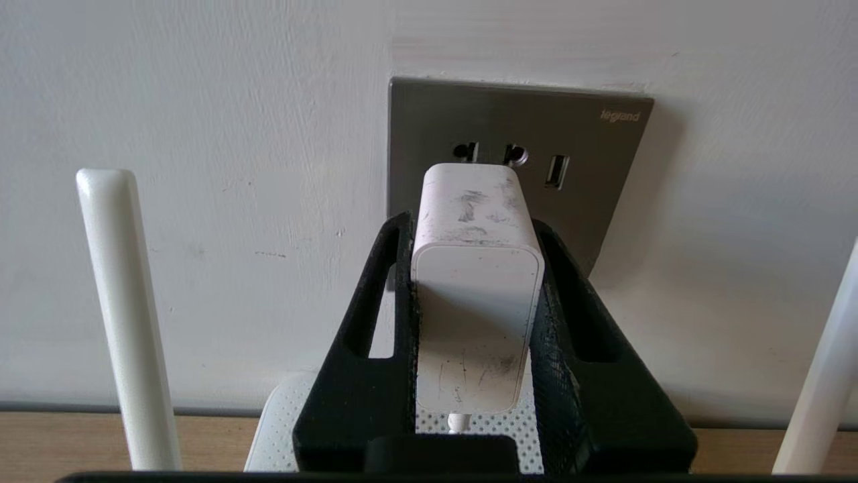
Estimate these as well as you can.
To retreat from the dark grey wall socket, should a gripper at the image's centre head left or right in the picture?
left
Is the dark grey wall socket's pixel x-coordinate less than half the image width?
no
